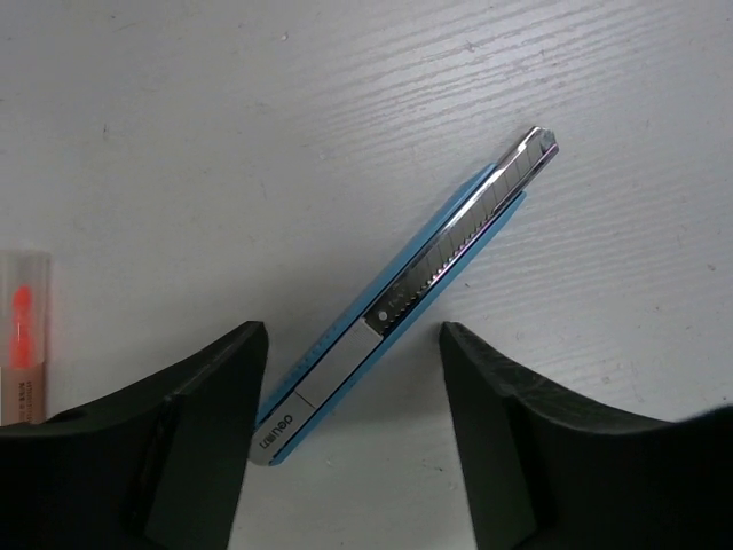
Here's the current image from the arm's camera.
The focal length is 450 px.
Where does the thin light-blue utility knife at <401, 298> sit, left or right, with respect to the gripper?
Answer:
right
How far does the thin light-blue utility knife at <401, 298> lie from the point of view of this shot, in inches?
Answer:
5.6 inches
